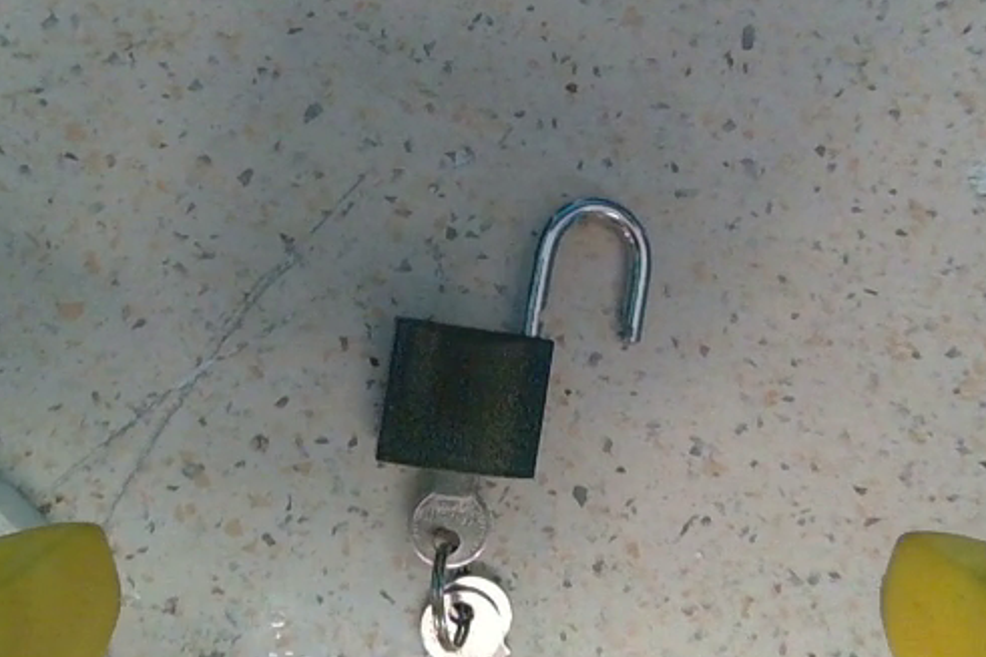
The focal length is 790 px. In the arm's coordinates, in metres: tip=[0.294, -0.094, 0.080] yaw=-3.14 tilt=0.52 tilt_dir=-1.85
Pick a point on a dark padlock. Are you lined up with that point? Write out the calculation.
Dark padlock: at (466, 396)
Going straight down, the gripper lands at: (451, 471)
Offset right in the picture ≈ 0.003 m
Offset up in the picture ≈ 0.014 m
Picture right, in the arm's axes = (cos(yaw), sin(yaw)) = (cos(-3.14), sin(-3.14)) = (-1.000, -0.002)
Picture up, in the arm's axes = (-sin(yaw), cos(yaw)) = (0.002, -1.000)
Move = offset right × picture right + offset up × picture up = 0.003 × (-1.000, -0.002) + 0.014 × (0.002, -1.000) = (-0.003, -0.014) m
New position = tip + move = (0.294, -0.094) + (-0.003, -0.014) = (0.291, -0.108) m
Distance to move = √((-0.003)² + (-0.014)²) = 0.014 m
Lined up (within 0.02 m)? 0.014 < 0.02, so yes
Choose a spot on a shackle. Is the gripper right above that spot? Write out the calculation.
Shackle: at (603, 209)
Going straight down, the gripper lands at: (451, 471)
Offset right in the picture ≈ 0.032 m
Offset up in the picture ≈ 0.051 m
Picture right, in the arm's axes = (cos(yaw), sin(yaw)) = (cos(-3.14), sin(-3.14)) = (-1.000, -0.002)
Picture up, in the arm's axes = (-sin(yaw), cos(yaw)) = (0.002, -1.000)
Move = offset right × picture right + offset up × picture up = 0.032 × (-1.000, -0.002) + 0.051 × (0.002, -1.000) = (-0.032, -0.051) m
New position = tip + move = (0.294, -0.094) + (-0.032, -0.051) = (0.262, -0.145) m
Distance to move = √((-0.032)² + (-0.051)²) = 0.060 m
Lined up (within 0.02 m)? 0.060 ≥ 0.02, so no
